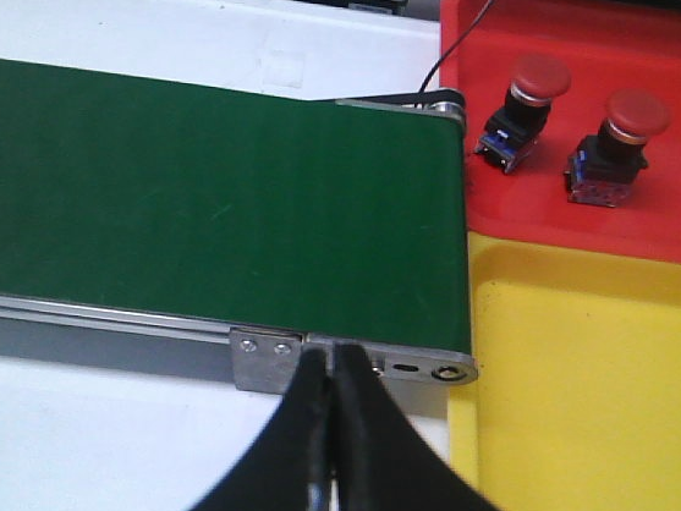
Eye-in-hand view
Looking at the spot at (67, 174) and the spot at (327, 463), what sits nearer the lens is the spot at (327, 463).
The distance from the camera to the spot at (422, 329) comes out to 27.8cm.
The segment joining the spot at (327, 463) and the spot at (67, 174) has a length of 27.0cm.
From the lens, the spot at (111, 456) is about 30.1cm away.
Relative to the camera, the spot at (177, 55) sits at a depth of 46.3cm.
As far as I can tell, the spot at (137, 193) is 30.2cm from the camera.
